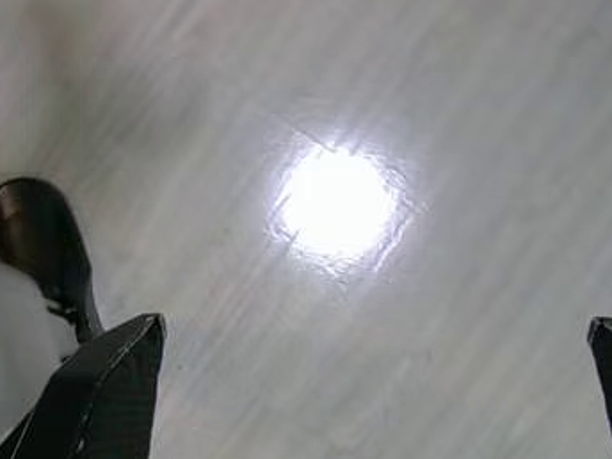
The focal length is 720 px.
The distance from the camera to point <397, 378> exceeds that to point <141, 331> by 55.3 cm.
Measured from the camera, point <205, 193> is 60.4 cm away.
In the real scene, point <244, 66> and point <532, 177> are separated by 27.1 cm, point to point.
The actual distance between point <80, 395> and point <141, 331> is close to 2.0 cm.
